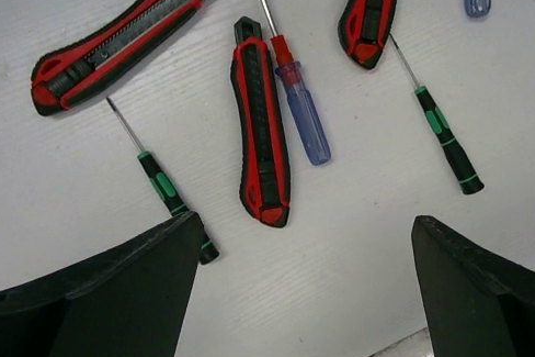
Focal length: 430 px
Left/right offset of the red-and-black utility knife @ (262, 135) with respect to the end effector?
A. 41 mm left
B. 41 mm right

A.

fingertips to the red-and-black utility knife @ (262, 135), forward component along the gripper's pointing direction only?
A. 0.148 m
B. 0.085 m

A.

